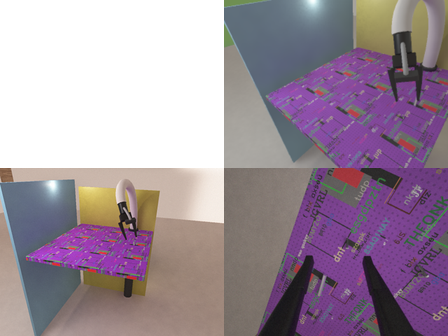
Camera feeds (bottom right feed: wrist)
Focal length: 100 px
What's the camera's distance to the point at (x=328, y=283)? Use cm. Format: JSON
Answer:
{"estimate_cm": 23.4}
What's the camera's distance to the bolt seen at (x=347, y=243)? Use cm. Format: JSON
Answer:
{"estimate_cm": 19.6}
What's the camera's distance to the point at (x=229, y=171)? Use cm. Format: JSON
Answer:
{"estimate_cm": 110.3}
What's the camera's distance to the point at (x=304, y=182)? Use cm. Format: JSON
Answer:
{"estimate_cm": 93.2}
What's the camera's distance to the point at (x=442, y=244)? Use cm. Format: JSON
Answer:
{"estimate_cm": 16.3}
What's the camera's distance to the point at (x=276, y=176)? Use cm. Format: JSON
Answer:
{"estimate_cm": 98.5}
